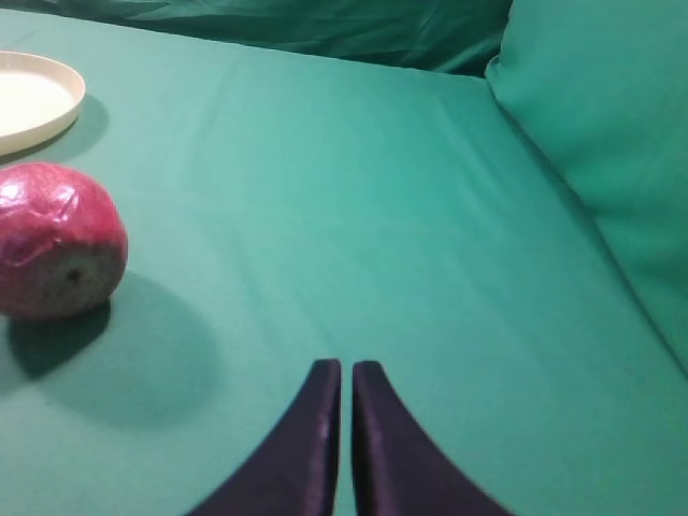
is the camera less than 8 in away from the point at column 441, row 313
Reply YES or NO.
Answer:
NO.
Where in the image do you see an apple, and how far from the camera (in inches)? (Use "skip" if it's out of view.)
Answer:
column 57, row 242, 9.3 in
